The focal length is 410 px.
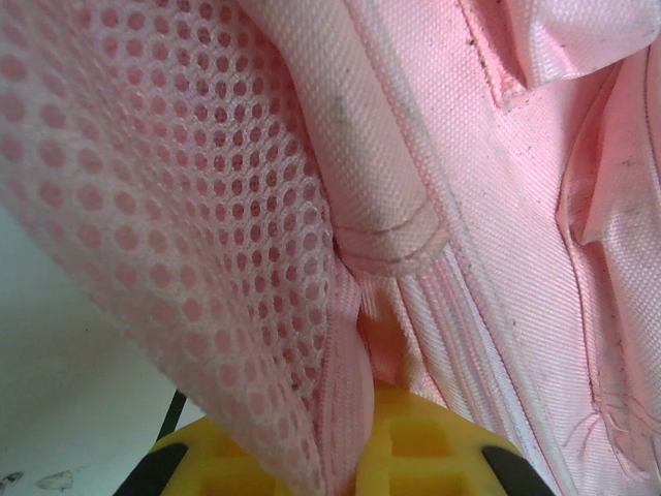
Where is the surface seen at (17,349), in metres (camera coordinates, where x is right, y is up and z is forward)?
(-0.072, -0.023, 0.093)

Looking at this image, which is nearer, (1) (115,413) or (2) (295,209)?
(2) (295,209)

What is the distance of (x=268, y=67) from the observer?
2.94 inches

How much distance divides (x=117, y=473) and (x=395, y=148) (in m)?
0.104

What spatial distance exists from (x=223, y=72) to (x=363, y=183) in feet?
0.106

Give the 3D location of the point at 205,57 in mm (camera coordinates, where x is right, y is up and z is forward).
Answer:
(-22, 35, 73)

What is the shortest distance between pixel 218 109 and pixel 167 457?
0.192 ft

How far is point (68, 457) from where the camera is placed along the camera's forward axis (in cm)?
9.6

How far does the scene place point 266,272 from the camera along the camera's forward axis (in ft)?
0.245

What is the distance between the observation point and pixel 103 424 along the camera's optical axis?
0.334 ft

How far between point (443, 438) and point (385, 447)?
10 millimetres

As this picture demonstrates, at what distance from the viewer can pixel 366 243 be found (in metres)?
0.076

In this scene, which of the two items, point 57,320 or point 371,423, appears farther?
point 57,320

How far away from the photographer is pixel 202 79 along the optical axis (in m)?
0.073

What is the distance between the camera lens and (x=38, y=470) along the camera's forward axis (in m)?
0.093

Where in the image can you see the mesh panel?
(155,207)

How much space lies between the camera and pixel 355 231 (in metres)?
0.076
